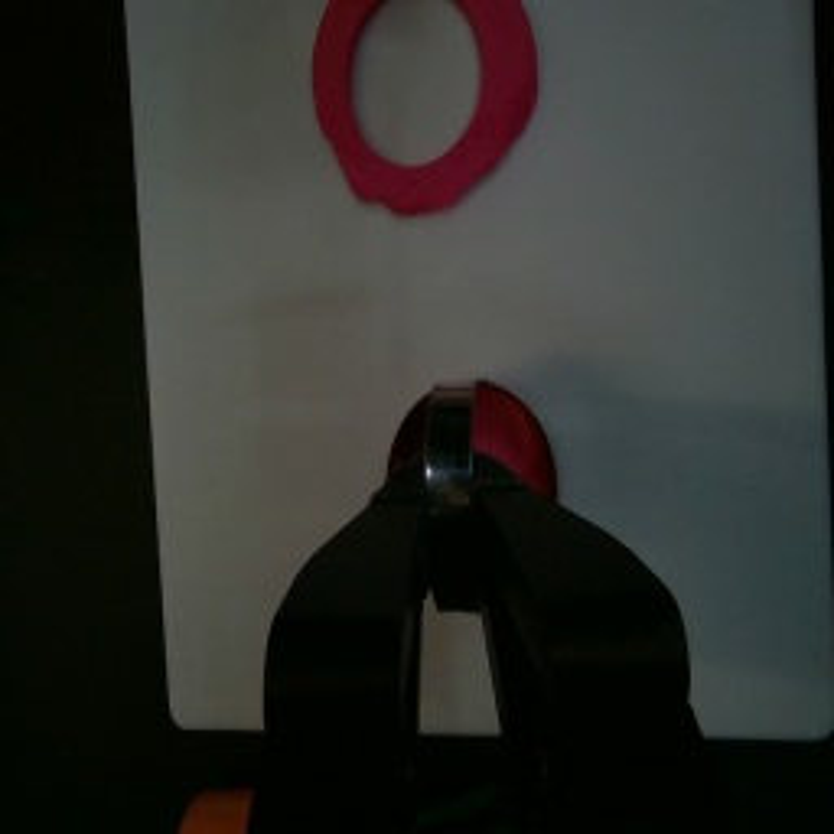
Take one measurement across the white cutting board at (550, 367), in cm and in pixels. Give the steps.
Actual size ≈ 27.3 cm
Opposite edges: (151, 375), (822, 362)
Size in pixels = √((822 − 151)² + (375 − 362)²) = 671 px
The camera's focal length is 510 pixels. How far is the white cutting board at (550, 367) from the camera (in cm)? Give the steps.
Depth = focal length × actual size / size in pixels = 510 × 27.3 / 671 = 20.7 cm
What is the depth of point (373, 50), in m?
0.208
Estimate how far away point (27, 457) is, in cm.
24.1
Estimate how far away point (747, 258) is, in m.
0.189
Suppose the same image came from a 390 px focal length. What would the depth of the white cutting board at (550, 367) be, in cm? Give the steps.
Depth = focal length × actual size / size in pixels = 390 × 27.3 / 671 = 15.9 cm
